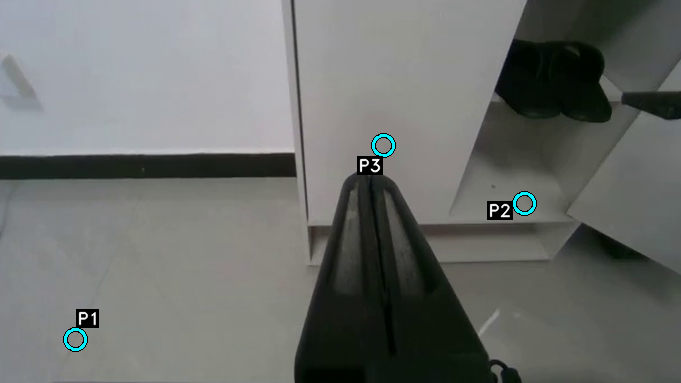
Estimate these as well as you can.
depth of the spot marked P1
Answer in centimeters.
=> approximately 67.8 centimetres
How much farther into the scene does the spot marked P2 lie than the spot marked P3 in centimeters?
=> approximately 18.4 centimetres
